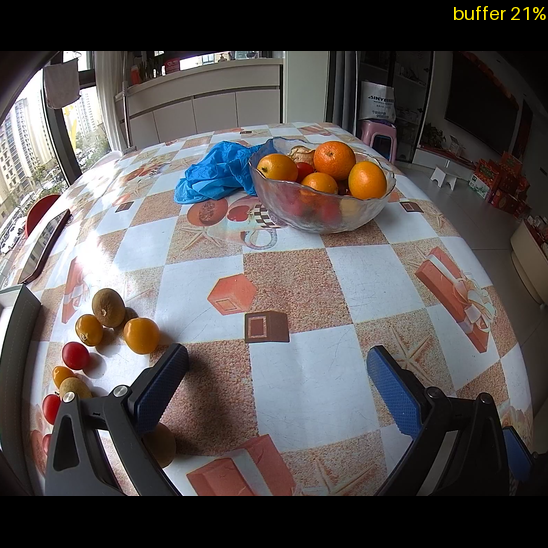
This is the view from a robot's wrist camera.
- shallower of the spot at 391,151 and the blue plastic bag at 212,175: blue plastic bag at 212,175
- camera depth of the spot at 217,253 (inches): 6
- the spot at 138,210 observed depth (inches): 8
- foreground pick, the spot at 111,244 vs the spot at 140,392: spot at 140,392
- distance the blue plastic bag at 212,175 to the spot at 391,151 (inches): 66
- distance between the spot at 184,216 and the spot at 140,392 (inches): 7
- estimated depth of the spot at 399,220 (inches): 7
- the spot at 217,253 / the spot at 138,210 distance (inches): 6
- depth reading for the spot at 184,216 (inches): 8
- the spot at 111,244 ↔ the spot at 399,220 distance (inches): 12
